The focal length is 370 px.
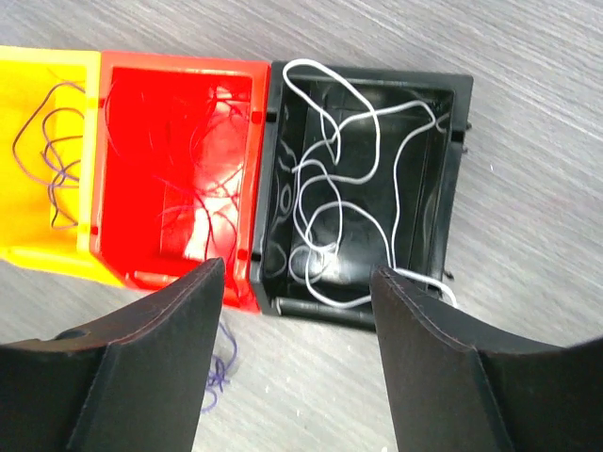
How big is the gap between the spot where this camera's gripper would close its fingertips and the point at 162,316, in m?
0.069

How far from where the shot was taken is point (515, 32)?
270 millimetres

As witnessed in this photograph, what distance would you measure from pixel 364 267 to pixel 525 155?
0.149m

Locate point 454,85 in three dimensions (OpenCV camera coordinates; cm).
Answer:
(8.6, -8.0, 20.8)

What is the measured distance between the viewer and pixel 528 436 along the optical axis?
5.3cm

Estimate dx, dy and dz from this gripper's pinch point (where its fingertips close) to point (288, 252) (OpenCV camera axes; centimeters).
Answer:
(-0.9, 0.4, 15.5)

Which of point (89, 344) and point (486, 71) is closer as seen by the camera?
point (89, 344)

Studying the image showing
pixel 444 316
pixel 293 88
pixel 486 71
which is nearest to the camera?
pixel 444 316

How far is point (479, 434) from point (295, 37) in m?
0.304

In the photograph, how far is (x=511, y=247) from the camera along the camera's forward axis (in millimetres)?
284

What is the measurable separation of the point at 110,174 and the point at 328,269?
0.179m

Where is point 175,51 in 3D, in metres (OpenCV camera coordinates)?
(-0.111, -0.152, 0.318)

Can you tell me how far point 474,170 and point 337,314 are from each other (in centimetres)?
15.2

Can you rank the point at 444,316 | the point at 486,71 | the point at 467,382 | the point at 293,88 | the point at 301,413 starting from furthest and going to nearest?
the point at 301,413 → the point at 486,71 → the point at 293,88 → the point at 444,316 → the point at 467,382

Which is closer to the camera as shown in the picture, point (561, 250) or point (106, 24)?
point (561, 250)

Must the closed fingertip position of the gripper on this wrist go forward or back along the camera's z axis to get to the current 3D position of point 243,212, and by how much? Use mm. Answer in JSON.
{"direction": "forward", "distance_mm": 89}

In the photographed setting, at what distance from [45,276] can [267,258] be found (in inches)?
10.41

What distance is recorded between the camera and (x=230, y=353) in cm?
33.5

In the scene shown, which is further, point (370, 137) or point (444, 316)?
point (370, 137)

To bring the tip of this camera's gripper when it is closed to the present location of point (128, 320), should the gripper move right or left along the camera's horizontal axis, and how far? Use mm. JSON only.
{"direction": "left", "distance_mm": 37}

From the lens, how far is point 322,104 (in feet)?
0.839

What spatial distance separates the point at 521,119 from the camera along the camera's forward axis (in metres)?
0.275

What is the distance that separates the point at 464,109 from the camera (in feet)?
0.683

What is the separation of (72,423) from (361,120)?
0.269 meters

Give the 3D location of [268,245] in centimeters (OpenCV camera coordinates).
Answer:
(-2.3, 1.3, 24.2)

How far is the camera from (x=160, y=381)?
0.085m

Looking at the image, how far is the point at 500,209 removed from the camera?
28.3 centimetres
